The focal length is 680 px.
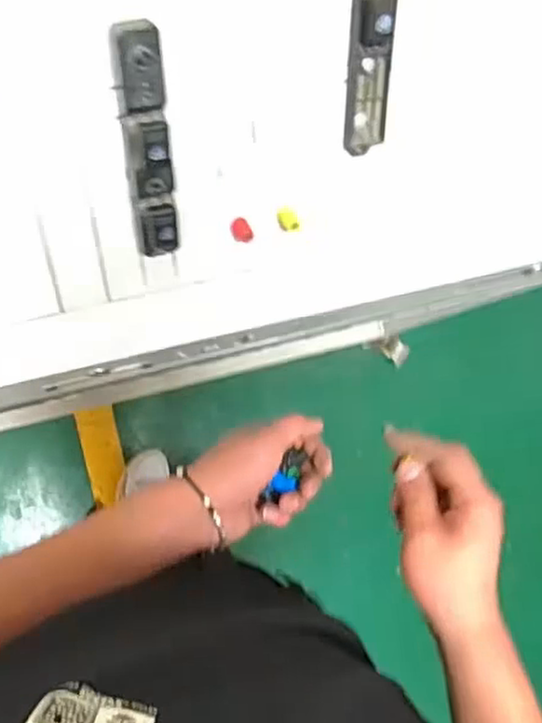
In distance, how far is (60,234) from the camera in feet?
1.528

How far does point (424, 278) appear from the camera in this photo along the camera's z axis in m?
0.662

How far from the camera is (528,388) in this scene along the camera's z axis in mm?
1696

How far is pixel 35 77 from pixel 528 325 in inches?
56.85

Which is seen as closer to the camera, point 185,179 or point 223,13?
point 223,13

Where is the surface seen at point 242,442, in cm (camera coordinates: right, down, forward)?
(-2.2, 6.0, 49.8)

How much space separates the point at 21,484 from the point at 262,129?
1.191m

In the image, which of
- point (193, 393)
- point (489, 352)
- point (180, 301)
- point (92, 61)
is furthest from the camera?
point (489, 352)

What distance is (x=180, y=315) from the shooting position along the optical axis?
53.5 cm

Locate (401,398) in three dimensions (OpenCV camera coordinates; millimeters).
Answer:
(305, 95, 1671)

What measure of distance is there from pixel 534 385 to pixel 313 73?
54.30 inches

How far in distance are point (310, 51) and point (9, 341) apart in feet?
0.925

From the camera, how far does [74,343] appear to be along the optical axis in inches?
20.04

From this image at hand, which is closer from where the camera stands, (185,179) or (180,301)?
(185,179)

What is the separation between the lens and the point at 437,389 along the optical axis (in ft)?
5.497

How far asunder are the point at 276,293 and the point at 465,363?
3.853 feet

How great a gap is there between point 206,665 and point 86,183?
31.3cm

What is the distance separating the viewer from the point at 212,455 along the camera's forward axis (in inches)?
19.63

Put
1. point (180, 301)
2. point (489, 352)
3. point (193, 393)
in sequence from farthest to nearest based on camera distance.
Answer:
point (489, 352)
point (193, 393)
point (180, 301)

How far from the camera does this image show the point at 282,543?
146.8 cm

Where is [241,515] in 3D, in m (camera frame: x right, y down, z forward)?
(-0.022, 0.114, 0.492)

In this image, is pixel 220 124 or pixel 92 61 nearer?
pixel 92 61

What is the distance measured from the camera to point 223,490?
1.597ft
